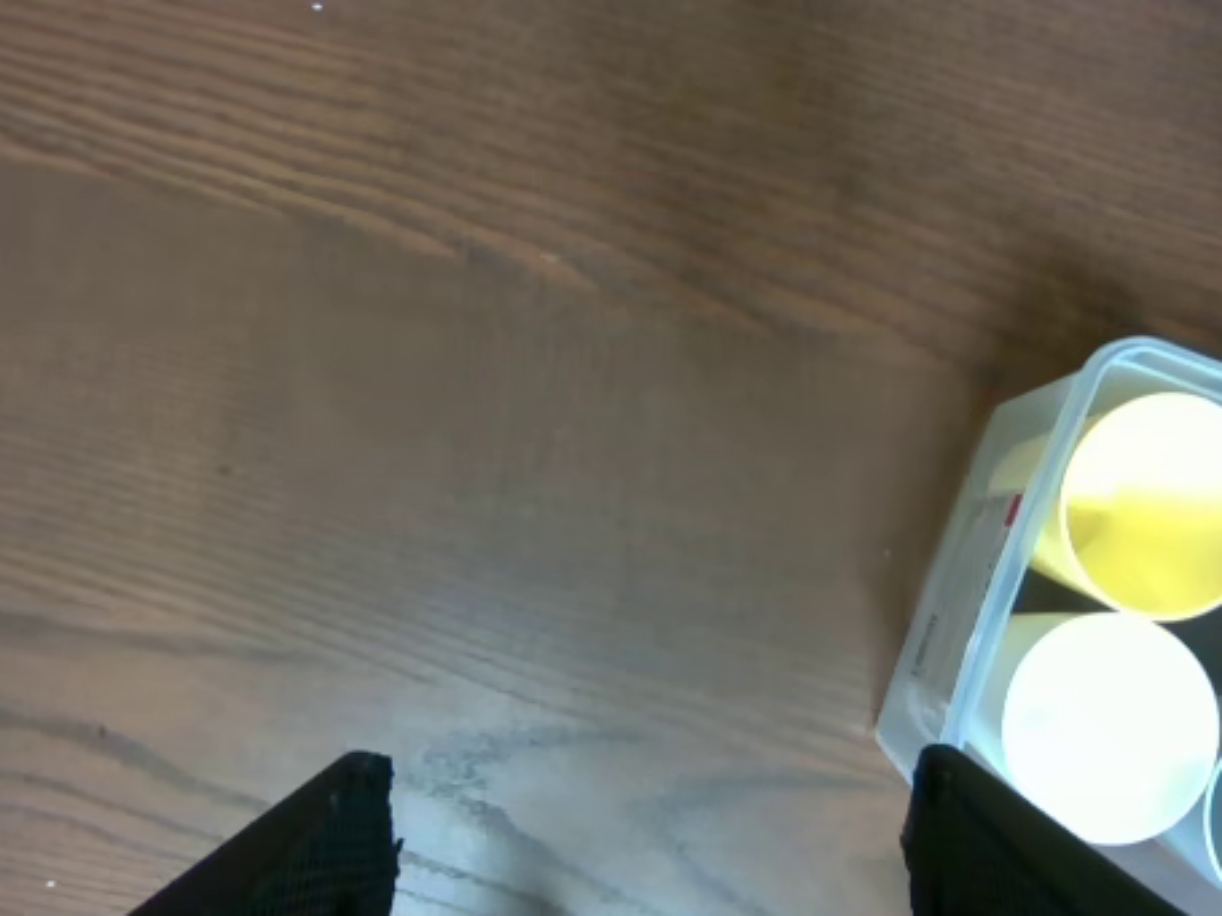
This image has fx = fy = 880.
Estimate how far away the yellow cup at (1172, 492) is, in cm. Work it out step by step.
Actual size ~ 7.7 cm
Edge pixels: (1125, 610), (1210, 401)
Size in pixels = sqrt((1210 - 1125)**2 + (610 - 401)**2) = 226 px
Depth = focal length * actual size / size in pixels = 880 * 7.7 / 226 = 30.0 cm
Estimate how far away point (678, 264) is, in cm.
38.1
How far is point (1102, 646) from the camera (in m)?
0.294
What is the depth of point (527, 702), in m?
0.376
